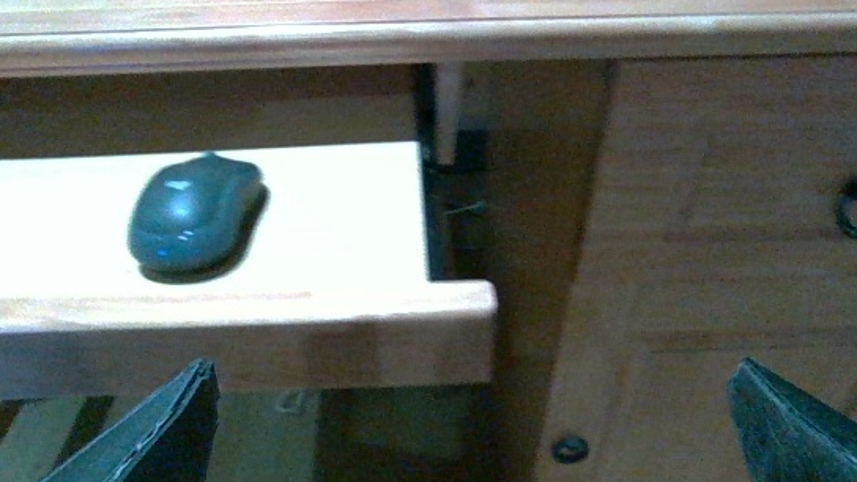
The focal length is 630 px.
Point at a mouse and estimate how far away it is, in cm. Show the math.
Location: (197, 213)
Opposite edges: (142, 189), (241, 238)
Size in pixels = sqrt((241 - 142)^2 + (238 - 189)^2) = 110 px
True size ≈ 5.4 cm
Distance from the camera = focal length * true size / size in pixels = 630 * 5.4 / 110 = 30.9 cm
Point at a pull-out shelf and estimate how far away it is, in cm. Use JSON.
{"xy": [323, 315], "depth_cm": 25.5}
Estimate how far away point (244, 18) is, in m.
0.37
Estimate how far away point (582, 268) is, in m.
0.49
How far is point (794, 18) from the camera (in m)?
0.36
